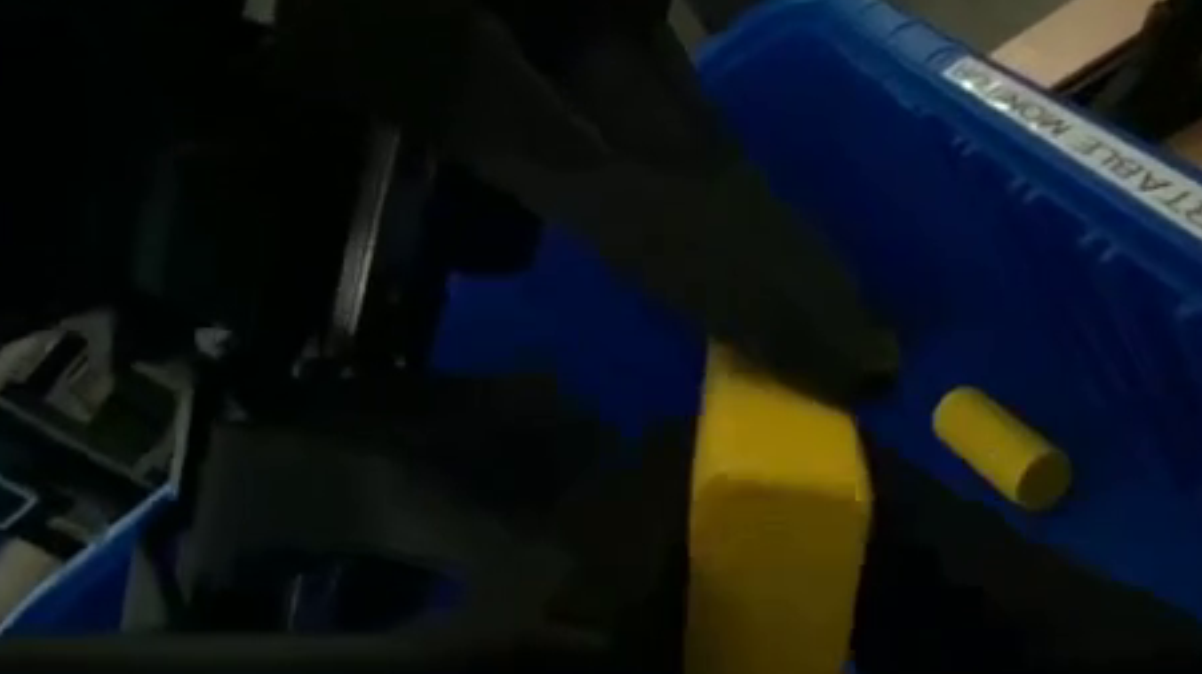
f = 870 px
Which way should a wrist camera swing, right or left, to re-center its view from the yellow block at column 782, row 502 to the yellow cylinder at column 984, row 432?
Answer:
right
Suppose the yellow block at column 782, row 502 and a cup placed at the exact middle of the image trade positions. Which way does the cup travel, right or left?
Answer:
right
A list sorted from nearest to farthest from the camera puts the yellow block at column 782, row 502 before the yellow cylinder at column 984, row 432. Is that order correct or wrong?
Answer:
correct
